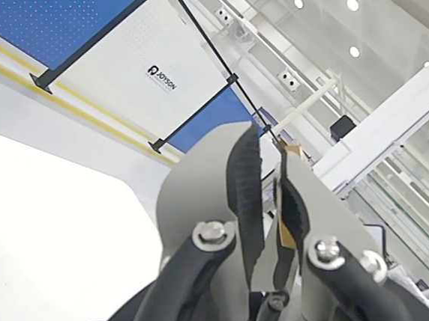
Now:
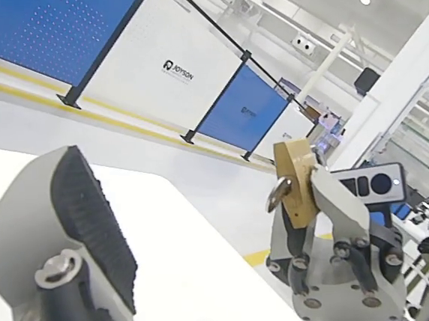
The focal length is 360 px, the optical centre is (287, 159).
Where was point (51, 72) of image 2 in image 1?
[30, 50]
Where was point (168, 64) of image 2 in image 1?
[153, 69]
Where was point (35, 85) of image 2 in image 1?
[10, 60]
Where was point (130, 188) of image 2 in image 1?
[88, 185]
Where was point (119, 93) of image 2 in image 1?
[95, 87]
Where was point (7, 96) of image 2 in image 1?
out of view
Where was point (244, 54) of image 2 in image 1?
[231, 76]
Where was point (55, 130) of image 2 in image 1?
[19, 109]
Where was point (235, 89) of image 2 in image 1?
[214, 108]
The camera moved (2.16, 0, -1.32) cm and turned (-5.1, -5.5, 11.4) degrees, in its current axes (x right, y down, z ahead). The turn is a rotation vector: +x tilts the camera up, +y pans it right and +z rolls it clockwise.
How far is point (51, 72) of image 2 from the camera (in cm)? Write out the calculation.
Same point in image 1: (30, 50)
Lens distortion: too large to triangulate
Depth ≈ 226.9 cm
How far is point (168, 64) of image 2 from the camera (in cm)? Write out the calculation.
Same point in image 1: (153, 69)
Lens distortion: small
Without the rotation = (153, 69) rotated by (5.1, 5.5, -11.4) degrees = (170, 63)
Parallax in x = 170 - 168 = 2 px, too small to triangulate
Depth ≈ 299.9 cm
